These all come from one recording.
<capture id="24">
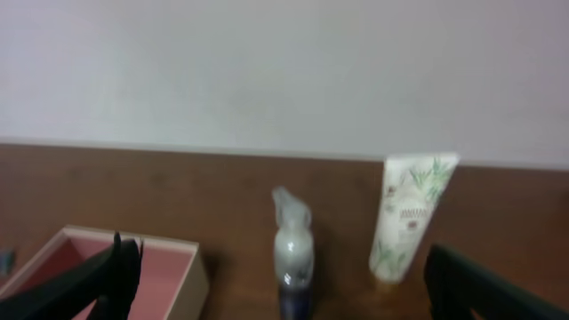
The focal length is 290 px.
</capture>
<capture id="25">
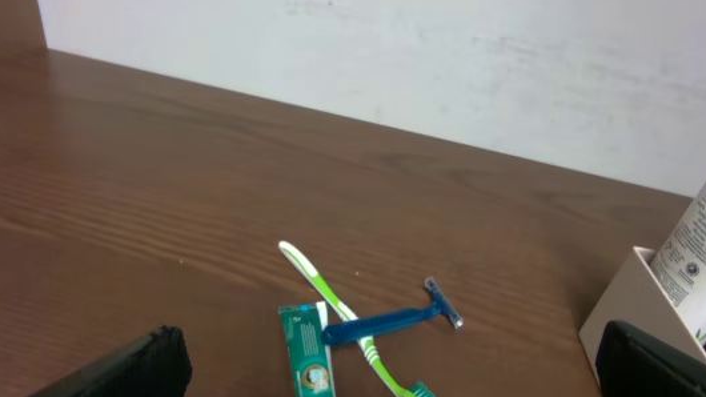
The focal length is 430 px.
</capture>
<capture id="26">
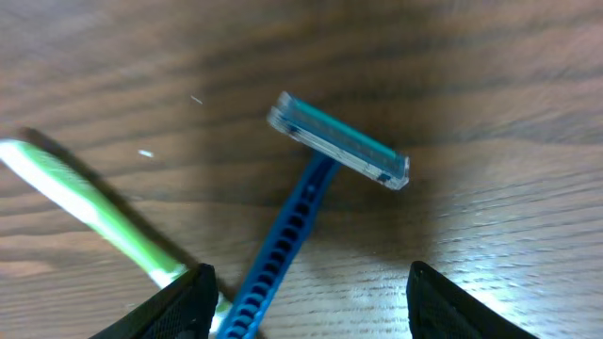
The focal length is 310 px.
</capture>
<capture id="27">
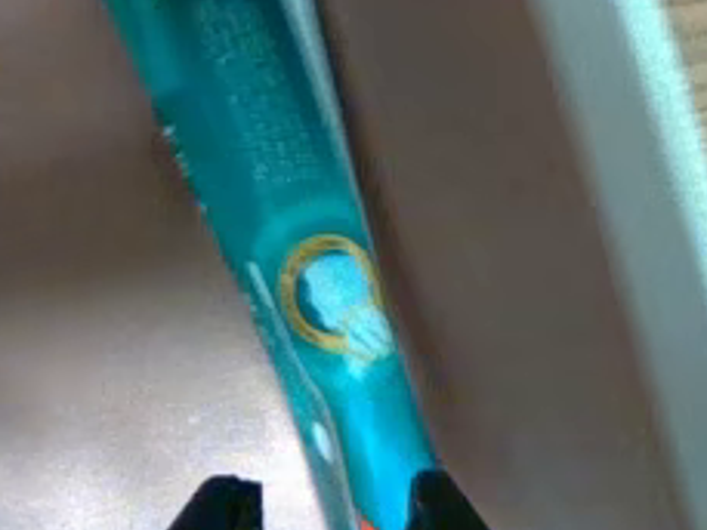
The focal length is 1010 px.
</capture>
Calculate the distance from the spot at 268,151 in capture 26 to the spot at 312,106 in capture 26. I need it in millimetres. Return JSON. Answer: {"result_mm": 23}
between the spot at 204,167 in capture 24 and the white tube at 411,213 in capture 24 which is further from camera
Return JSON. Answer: {"result": "spot at 204,167 in capture 24"}
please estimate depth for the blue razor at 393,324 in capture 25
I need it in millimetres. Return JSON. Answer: {"result_mm": 309}
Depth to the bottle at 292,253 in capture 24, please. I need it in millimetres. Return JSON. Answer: {"result_mm": 295}
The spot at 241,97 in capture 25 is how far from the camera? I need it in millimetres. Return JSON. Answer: {"result_mm": 621}
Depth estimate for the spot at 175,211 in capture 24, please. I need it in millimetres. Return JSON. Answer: {"result_mm": 522}
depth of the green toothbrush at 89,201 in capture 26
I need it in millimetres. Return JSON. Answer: {"result_mm": 123}
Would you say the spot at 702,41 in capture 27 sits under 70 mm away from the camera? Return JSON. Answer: {"result": false}
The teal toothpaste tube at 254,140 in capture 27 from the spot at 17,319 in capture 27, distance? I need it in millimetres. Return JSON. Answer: {"result_mm": 45}
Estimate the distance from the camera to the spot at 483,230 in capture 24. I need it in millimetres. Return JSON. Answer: {"result_mm": 472}
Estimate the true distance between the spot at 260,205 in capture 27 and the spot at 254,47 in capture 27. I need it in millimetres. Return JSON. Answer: {"result_mm": 23}
